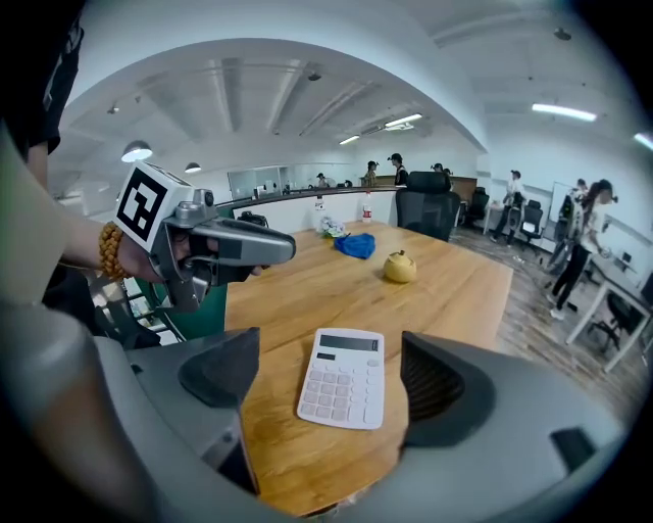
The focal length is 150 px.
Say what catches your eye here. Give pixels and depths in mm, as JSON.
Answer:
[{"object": "calculator", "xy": [345, 378], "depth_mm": 197}]

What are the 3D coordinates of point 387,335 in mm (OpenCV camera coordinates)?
(120, 158, 285)

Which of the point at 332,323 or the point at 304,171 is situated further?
the point at 304,171

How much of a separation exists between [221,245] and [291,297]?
0.313 m

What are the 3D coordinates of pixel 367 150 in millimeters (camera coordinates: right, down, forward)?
(1482, -4088, 5049)

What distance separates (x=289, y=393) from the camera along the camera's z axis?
0.194 m

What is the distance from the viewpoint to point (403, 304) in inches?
14.05

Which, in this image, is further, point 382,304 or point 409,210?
point 409,210

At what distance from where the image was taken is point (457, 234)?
2.959m

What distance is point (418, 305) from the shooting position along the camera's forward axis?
346mm

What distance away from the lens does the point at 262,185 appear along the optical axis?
5.035 metres

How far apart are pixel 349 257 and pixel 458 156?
4913 mm

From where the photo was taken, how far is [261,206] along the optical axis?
80.4cm

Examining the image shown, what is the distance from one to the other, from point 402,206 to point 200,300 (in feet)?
4.529

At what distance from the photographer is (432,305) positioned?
33.8cm

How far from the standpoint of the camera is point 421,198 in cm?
106.9

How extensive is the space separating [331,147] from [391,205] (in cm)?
569.9

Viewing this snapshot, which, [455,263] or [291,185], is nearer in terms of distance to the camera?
[455,263]
